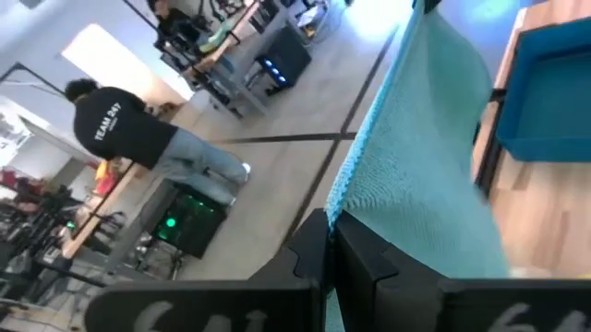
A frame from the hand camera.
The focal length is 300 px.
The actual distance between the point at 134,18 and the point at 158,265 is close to 3.5 metres.
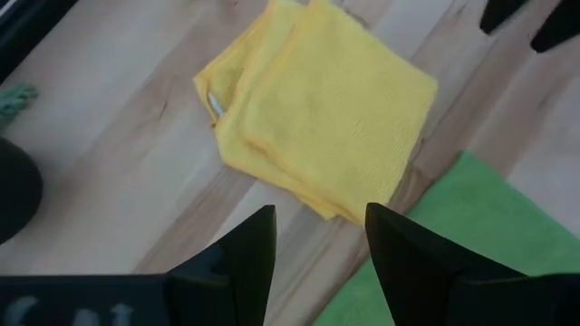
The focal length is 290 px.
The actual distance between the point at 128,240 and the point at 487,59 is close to 0.4 metres.
